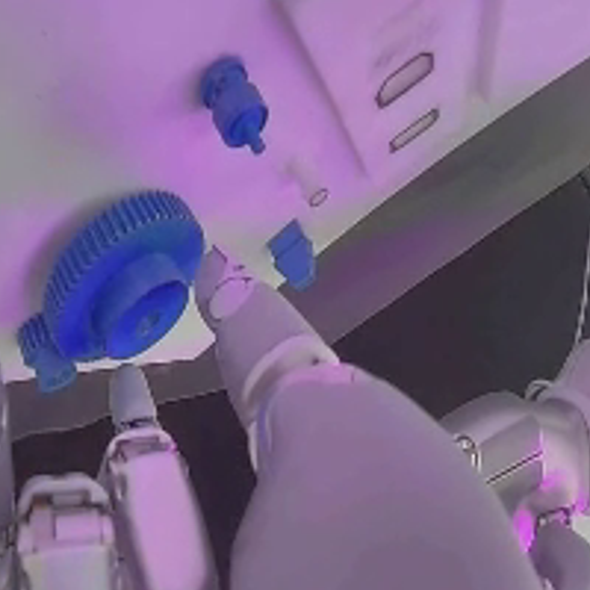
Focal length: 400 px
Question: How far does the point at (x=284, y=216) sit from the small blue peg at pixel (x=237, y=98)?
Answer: About 4 inches

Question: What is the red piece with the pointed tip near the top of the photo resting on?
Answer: That piece is blue, not red; it's on a pale surface.

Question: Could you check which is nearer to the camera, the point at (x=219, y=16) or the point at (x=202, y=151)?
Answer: The point at (x=219, y=16)

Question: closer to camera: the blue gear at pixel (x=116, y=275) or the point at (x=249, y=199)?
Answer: The blue gear at pixel (x=116, y=275)

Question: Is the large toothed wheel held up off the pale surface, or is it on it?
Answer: It appears to be on the pale surface, near its edge.

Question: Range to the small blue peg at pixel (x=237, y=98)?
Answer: About 4 inches

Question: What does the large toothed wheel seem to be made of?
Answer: It seems to be made of plastic.

